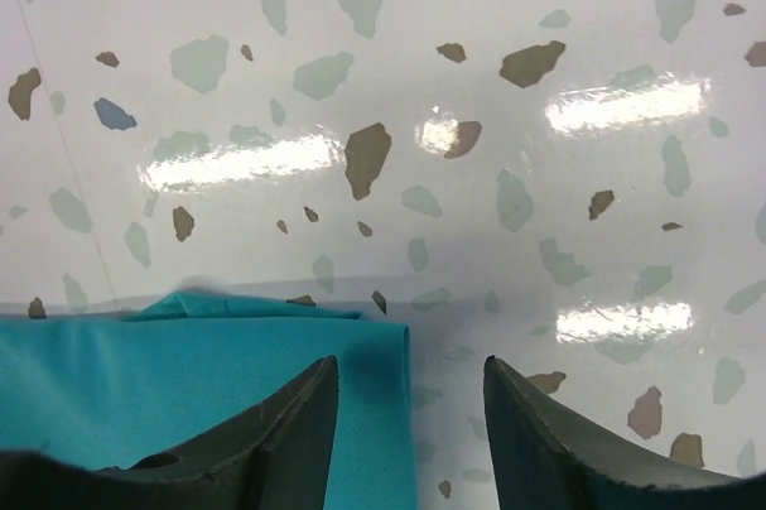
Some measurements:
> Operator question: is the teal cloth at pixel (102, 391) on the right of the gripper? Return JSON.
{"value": false}
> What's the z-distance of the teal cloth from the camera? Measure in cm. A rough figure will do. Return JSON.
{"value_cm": 18}
